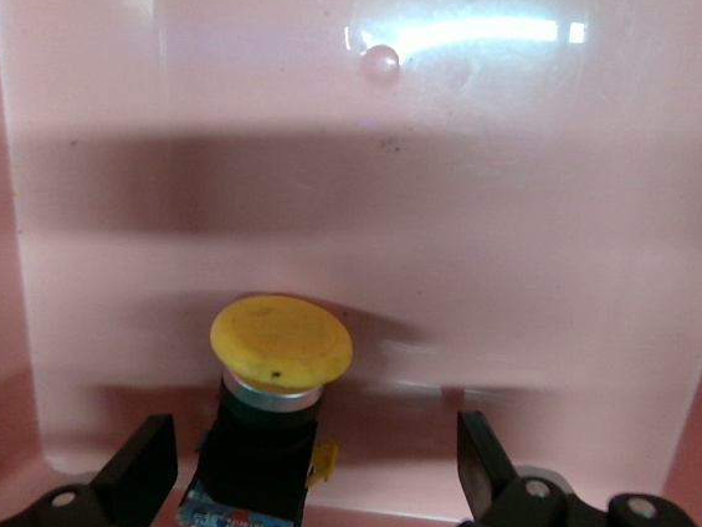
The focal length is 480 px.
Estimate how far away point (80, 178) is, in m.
0.14
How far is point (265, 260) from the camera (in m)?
0.15
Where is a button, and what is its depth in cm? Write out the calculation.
Location: (278, 349)
Edge pixels: (211, 343), (352, 343)
Size in pixels = 352 - 211 = 141 px
True size ≈ 3.9 cm
Distance = focal length · true size / size in pixels = 480 · 3.9 / 141 = 13.3 cm
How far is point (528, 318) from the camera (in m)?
0.15
